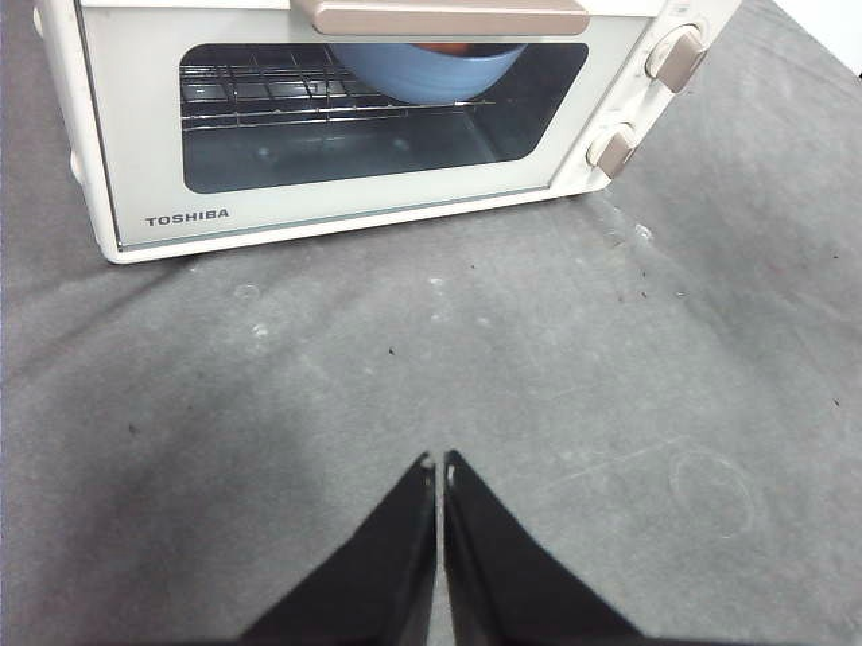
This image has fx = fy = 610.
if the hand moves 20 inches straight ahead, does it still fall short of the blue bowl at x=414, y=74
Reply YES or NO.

NO

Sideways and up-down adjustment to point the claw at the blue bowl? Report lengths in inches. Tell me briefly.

Slide 0.6 inches left and 3.2 inches up.

